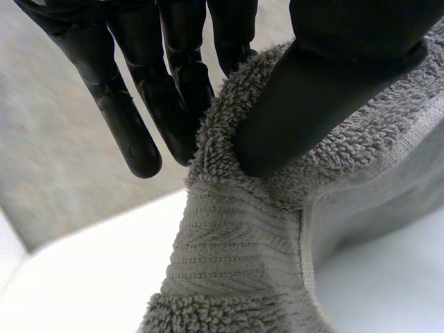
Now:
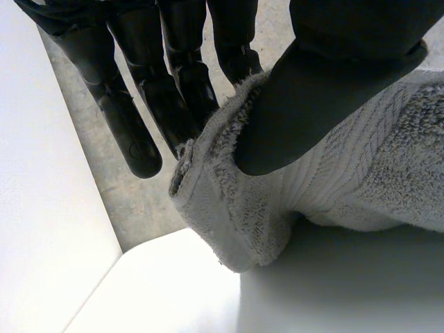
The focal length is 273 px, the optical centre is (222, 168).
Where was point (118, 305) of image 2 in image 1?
[29, 306]
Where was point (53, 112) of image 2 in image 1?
out of view
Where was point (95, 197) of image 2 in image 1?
out of view
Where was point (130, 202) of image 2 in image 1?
[32, 210]
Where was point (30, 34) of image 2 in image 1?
out of view
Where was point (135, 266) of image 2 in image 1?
[42, 268]
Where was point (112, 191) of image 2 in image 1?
[12, 201]
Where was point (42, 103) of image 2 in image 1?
out of view
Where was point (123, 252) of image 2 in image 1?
[29, 253]
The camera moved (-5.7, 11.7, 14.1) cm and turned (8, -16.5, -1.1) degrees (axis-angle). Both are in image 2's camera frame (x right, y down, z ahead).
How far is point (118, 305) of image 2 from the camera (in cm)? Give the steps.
In image 1: (29, 306)
Lens distortion: small
Corrected for the turn = (29, 306) rotated by (-8, 16.5, 1.1) degrees = (117, 330)
Parallax in y = 330 - 305 = 25 px
Pixels from centre = 330 - 168 = 162 px
Depth = (focal length × move down - pixels from centre × move ahead) / parallax = (273 × 11.7 - 162 × 14.1) / 25 = (3194.1 - 2284.2) / 25 = 909.9 / 25 = 36.4 cm
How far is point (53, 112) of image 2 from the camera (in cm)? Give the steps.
In image 1: out of view, so can't triangulate
Estimated depth ≈ 50.2 cm
